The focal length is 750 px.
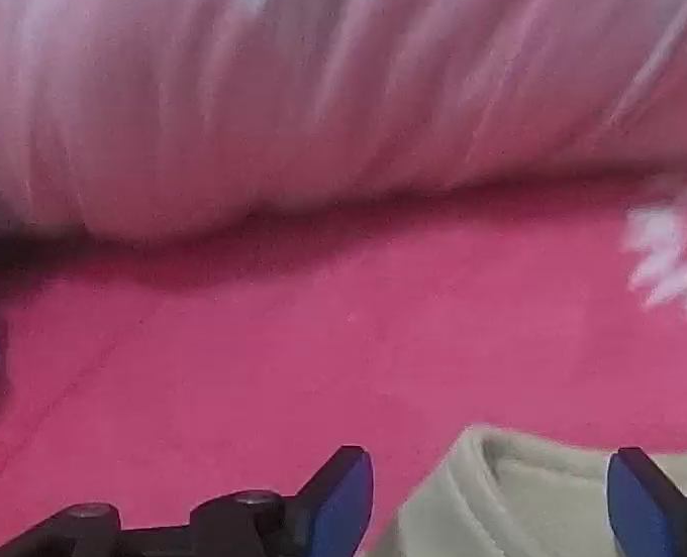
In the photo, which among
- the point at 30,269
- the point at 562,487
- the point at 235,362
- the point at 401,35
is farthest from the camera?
the point at 30,269

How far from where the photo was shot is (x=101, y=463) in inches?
9.68

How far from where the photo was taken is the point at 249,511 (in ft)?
0.32

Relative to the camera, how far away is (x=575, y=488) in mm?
151

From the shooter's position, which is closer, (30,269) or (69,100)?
(69,100)

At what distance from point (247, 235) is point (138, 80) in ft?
0.30

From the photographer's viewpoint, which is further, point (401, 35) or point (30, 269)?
point (30, 269)

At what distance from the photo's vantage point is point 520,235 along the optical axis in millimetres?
251

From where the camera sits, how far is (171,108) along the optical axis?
0.765 feet

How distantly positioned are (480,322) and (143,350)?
12.9 centimetres

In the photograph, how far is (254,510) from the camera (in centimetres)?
9.8

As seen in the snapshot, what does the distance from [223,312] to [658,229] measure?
6.18 inches

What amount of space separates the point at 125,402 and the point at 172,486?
47 millimetres

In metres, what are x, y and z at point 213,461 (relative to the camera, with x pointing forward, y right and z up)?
(0.229, -0.042, -0.056)

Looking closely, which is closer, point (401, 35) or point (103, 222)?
point (401, 35)

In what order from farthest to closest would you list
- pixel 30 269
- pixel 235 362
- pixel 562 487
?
pixel 30 269, pixel 235 362, pixel 562 487

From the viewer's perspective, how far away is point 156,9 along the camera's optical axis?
8.29 inches

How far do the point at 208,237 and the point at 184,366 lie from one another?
0.07 metres

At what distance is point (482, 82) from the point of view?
0.678ft

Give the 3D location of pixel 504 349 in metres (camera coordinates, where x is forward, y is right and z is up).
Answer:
(0.220, 0.048, -0.021)

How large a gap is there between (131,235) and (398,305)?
11.9 centimetres

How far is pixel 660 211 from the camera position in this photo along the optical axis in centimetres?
23.4

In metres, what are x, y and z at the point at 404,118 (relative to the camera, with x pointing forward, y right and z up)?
(0.222, 0.017, 0.048)
